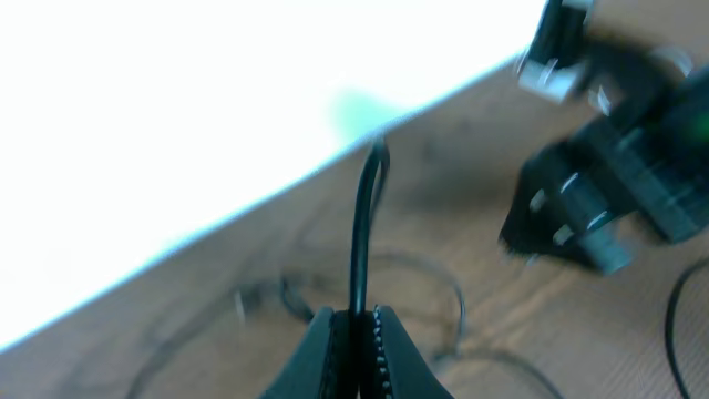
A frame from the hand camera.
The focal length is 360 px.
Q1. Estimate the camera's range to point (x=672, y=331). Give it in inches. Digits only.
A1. 15.0

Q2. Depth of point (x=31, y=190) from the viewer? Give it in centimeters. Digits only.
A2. 33.6

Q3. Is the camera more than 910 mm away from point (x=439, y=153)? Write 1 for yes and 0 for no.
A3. 0

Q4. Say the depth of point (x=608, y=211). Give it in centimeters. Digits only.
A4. 17.2

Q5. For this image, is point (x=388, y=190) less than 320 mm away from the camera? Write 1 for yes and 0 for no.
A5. 0

